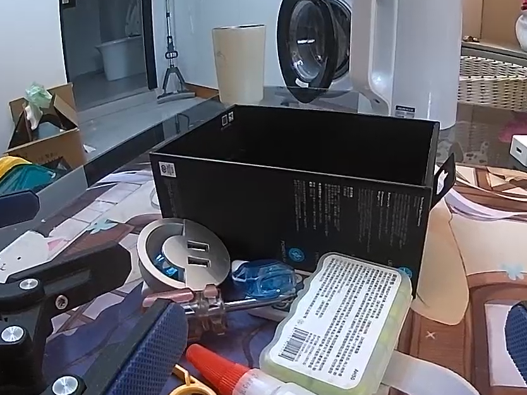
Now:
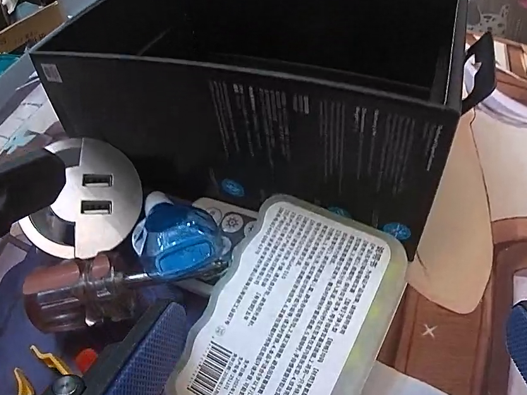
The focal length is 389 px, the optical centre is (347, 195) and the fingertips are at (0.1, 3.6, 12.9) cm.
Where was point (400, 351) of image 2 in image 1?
[412, 345]
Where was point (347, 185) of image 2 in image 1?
[372, 242]
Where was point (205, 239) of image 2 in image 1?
[288, 273]
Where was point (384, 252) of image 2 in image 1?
[397, 277]
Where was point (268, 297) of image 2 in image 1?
[330, 302]
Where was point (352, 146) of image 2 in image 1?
[376, 215]
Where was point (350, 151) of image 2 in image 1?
[375, 218]
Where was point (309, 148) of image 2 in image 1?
[351, 220]
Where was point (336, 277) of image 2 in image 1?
[370, 290]
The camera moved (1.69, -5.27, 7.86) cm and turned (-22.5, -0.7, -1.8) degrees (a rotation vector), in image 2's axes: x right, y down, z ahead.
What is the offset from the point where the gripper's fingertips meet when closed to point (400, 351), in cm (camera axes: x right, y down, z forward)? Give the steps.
Match in image 1: (412, 345)
Lens distortion: large, but it mostly cancels out here
With the camera's turn undone = (412, 345) rotated by (22.5, 0.7, 1.8) degrees = (410, 187)
Parallax in y = 187 - 351 = -164 px
Pixels from centre = 187 - 195 = -8 px
Depth = (focal length * move down - pixels from centre * move ahead) / parallax = (389 * (-5.27) - (-8) * 7.86) / (-164) = (-2050.03 - (-62.88)) / (-164) = -1987.15 / (-164) = 12.1 cm
Right of the camera: about 1.8 cm
Down from the camera: about 5.2 cm
Offset = (right, down, depth) - fingertips = (1.8, 5.2, 12.1) - (0.1, 3.6, 12.9) = (1.7, 1.6, -0.8) cm
Between the fingers? maybe
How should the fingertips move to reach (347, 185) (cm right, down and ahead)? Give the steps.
Match in image 1: (372, 242)
Lens distortion: small
With the camera's turn undone = (372, 242) rotated by (22.5, 0.7, 1.8) degrees = (379, 87)
Parallax in y = 87 - 185 = -98 px
Pixels from centre = 87 - 195 = -108 px
Depth = (focal length * move down - pixels from centre * move ahead) / parallax = (389 * (-5.27) - (-108) * 7.86) / (-98) = (-2050.03 - (-848.88)) / (-98) = -1201.15 / (-98) = 12.3 cm
Right of the camera = (x - centre x) * depth / focal length = (347 - 347) * 12.3 / 389 = 0.0 cm
Down from the camera = (y - centre y) * depth / focal length = (185 - 195) * 12.3 / 389 = -0.3 cm
Offset = (right, down, depth) - fingertips = (0.0, -0.3, 12.3) - (0.1, 3.6, 12.9) = (-0.1, -3.9, -0.6) cm
Between the fingers? no
